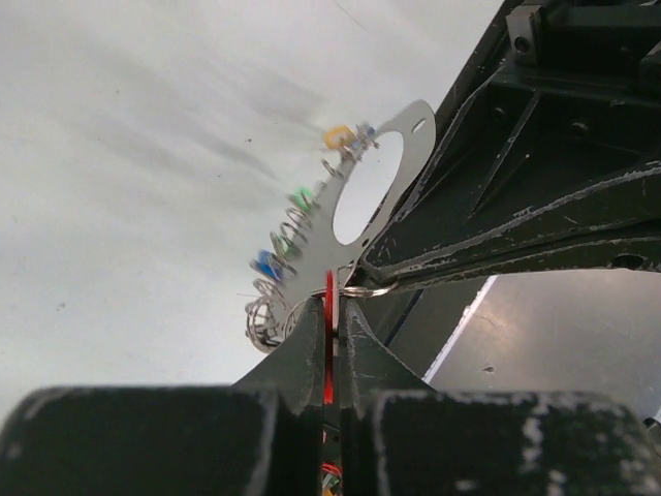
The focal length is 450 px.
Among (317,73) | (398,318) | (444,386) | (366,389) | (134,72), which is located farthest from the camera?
(444,386)

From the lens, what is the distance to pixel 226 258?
39.8 centimetres

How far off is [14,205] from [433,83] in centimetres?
36.7

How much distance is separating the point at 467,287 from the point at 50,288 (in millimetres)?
384

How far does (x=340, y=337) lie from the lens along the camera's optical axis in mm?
105

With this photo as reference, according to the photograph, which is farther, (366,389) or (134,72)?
(134,72)

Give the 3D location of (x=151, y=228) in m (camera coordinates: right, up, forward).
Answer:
(-0.151, 0.016, 0.377)

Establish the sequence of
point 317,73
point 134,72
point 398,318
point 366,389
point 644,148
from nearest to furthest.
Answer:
point 366,389 < point 644,148 < point 134,72 < point 317,73 < point 398,318

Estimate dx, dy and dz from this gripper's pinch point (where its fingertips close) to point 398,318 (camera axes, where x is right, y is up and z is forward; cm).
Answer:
(6.7, -5.2, 30.0)

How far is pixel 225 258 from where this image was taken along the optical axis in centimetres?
39.8

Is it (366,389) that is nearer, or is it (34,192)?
(366,389)

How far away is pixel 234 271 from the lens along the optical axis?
1.321ft

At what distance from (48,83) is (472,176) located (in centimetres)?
33.5

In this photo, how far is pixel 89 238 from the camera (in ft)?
1.205

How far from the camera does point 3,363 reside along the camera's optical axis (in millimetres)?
372

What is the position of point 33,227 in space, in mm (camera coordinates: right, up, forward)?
(-236, 16, 356)

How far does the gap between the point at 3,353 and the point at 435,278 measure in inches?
15.22

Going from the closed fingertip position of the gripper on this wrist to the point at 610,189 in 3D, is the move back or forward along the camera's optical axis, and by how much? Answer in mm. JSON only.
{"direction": "back", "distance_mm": 35}

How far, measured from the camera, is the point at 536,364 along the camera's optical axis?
507 mm

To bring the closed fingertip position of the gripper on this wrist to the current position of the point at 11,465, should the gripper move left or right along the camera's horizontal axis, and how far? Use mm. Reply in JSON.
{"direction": "left", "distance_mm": 24}

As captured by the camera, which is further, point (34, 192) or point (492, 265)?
point (34, 192)

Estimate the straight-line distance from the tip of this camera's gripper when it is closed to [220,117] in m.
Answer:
0.273

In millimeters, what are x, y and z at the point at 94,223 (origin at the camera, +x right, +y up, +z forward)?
(-193, 20, 366)

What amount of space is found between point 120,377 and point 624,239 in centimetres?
40.3

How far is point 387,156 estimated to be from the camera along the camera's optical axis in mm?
414

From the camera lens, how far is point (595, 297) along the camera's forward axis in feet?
1.660

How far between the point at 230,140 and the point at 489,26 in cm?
26.3
